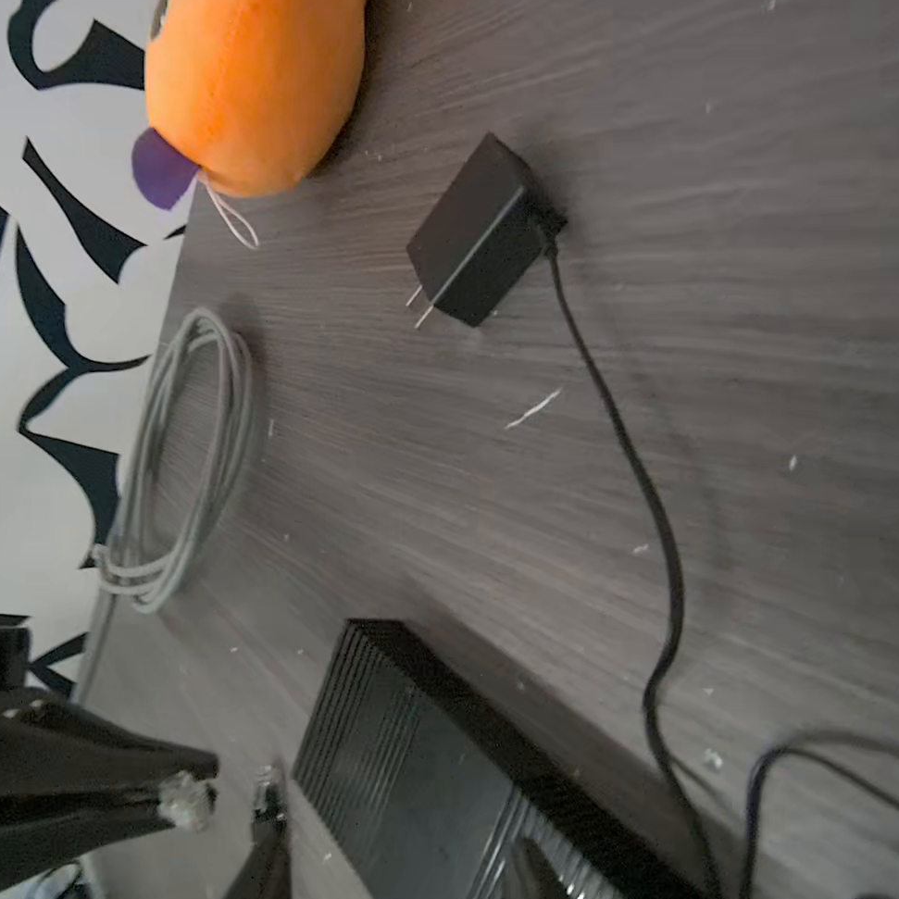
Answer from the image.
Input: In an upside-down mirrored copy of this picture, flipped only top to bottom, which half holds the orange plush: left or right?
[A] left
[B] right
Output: A
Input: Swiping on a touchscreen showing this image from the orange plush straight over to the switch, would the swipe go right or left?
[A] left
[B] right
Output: B
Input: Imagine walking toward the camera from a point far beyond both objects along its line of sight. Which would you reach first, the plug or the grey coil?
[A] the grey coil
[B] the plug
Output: A
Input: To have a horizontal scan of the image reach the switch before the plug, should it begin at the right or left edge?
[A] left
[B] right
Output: B
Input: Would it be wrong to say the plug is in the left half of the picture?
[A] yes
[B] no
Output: B
